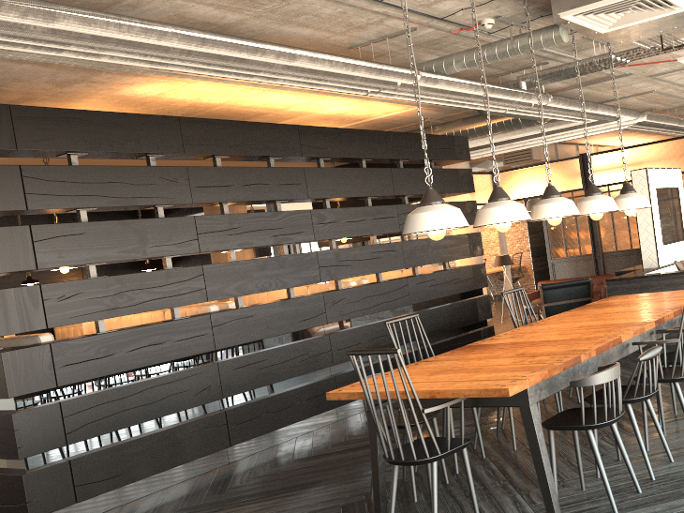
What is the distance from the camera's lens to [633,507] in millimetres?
3749

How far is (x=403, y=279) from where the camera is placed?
27.1 feet

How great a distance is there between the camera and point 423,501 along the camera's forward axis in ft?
15.1

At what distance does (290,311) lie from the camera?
7120mm

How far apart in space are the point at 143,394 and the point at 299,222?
2.05 metres

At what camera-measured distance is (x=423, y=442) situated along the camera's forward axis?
3756mm

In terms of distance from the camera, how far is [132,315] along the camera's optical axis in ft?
25.1

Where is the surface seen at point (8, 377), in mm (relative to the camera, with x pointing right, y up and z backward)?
(-1980, -754, -5467)

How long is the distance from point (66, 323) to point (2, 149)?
3.81 ft

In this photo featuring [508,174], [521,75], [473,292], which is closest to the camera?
[521,75]

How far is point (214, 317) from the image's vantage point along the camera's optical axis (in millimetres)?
6561

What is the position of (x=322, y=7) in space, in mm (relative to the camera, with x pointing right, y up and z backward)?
(-106, 1600, -5240)

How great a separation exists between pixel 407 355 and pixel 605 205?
5.85 feet

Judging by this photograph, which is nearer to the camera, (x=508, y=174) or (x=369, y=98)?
(x=369, y=98)

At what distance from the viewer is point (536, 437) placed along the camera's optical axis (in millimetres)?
3668

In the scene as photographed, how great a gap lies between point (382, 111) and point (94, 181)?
3953mm

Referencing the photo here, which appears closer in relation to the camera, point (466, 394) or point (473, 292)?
point (466, 394)

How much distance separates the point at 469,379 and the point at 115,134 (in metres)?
3.49

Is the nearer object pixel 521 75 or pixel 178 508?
pixel 178 508

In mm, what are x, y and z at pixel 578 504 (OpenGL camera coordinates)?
(1244, -1328, -3979)

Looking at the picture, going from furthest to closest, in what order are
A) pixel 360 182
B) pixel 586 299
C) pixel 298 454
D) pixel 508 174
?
pixel 508 174 > pixel 586 299 > pixel 360 182 > pixel 298 454

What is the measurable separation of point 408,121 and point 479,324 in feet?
9.02

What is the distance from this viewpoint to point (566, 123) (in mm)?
9100
